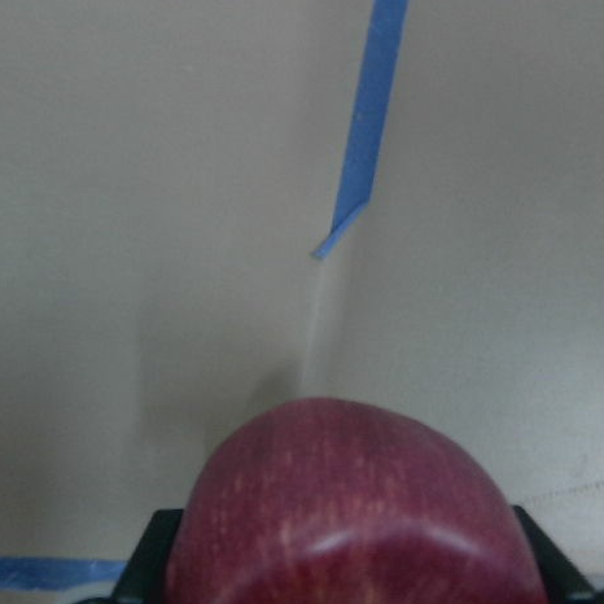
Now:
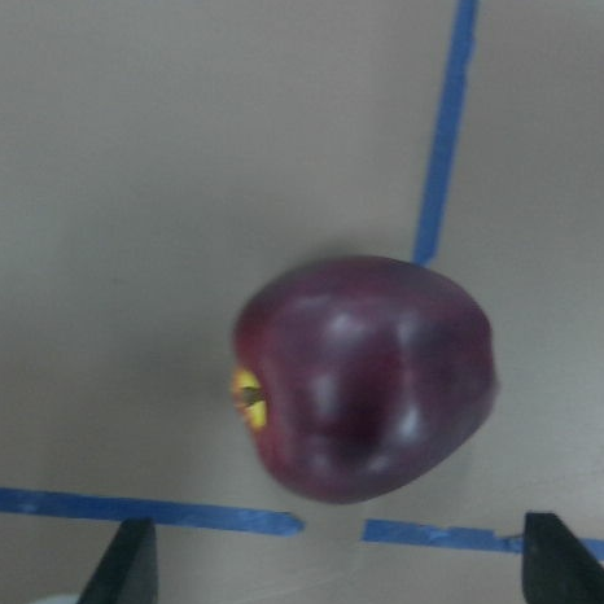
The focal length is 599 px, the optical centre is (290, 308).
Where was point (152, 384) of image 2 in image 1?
out of view
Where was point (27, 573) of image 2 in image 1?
out of view
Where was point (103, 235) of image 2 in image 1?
out of view
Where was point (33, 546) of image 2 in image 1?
out of view
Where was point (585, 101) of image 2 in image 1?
out of view
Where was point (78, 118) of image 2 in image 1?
out of view
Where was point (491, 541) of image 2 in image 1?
out of view
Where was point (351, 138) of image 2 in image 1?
out of view
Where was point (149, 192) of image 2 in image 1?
out of view
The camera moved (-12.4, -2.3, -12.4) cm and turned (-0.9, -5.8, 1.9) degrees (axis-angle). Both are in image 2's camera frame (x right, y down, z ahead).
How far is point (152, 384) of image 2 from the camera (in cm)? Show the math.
In image 1: out of view, so can't triangulate
Depth ~ 26.3 cm
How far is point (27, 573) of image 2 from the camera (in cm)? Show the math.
In image 1: out of view, so can't triangulate
Depth ~ 27.0 cm
